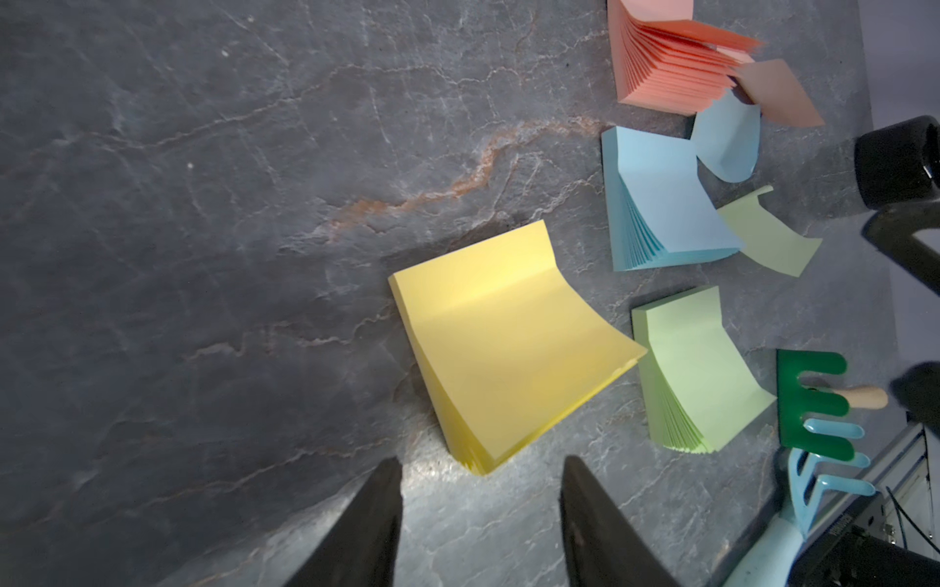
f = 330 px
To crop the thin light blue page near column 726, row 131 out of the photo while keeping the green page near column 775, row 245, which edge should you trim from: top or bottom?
top
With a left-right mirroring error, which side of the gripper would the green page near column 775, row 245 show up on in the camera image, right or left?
left
